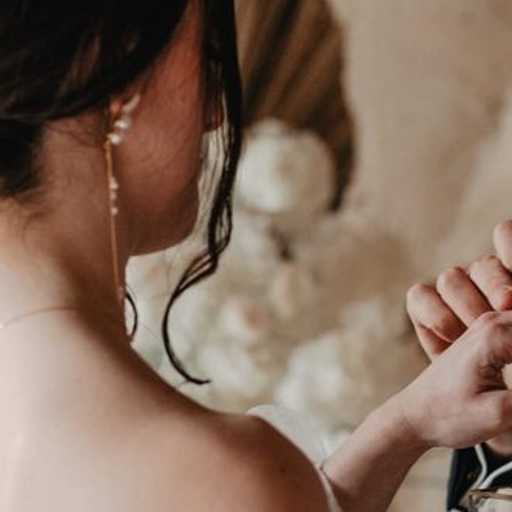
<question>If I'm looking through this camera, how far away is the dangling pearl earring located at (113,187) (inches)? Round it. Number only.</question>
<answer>37</answer>
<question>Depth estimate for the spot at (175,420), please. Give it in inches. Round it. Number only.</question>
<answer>34</answer>
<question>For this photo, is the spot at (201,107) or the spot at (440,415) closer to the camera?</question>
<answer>spot at (201,107)</answer>
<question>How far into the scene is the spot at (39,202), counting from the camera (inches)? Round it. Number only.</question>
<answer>37</answer>
